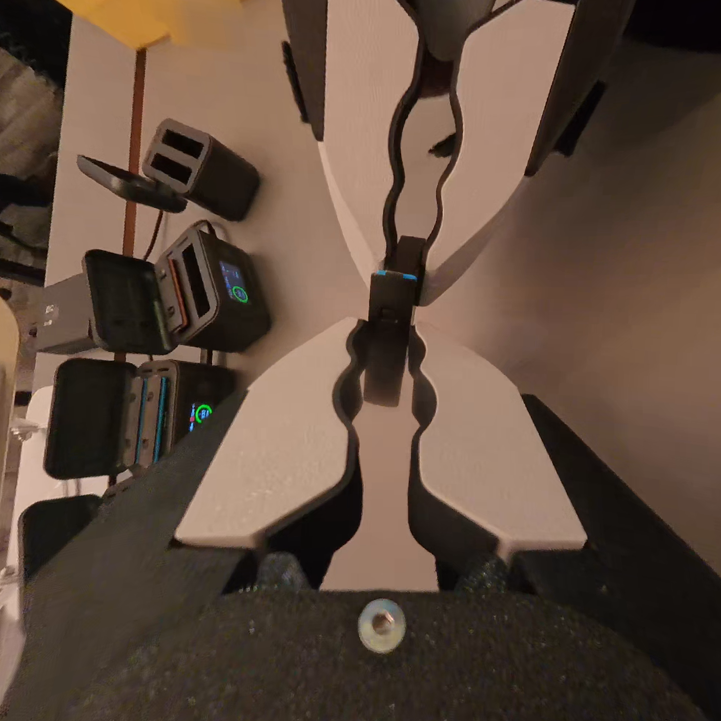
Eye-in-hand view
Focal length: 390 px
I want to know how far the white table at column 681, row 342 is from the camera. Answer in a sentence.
In this image, the depth of the white table at column 681, row 342 is roughly 164 millimeters.
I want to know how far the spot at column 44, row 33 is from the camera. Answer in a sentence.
In this image, the depth of the spot at column 44, row 33 is roughly 1740 millimeters.
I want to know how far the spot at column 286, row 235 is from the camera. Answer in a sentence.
In this image, the depth of the spot at column 286, row 235 is roughly 301 millimeters.
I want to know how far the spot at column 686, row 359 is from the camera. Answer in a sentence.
In this image, the depth of the spot at column 686, row 359 is roughly 162 millimeters.
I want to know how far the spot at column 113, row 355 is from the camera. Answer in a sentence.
In this image, the depth of the spot at column 113, row 355 is roughly 401 millimeters.
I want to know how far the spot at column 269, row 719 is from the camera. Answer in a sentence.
In this image, the depth of the spot at column 269, row 719 is roughly 43 millimeters.
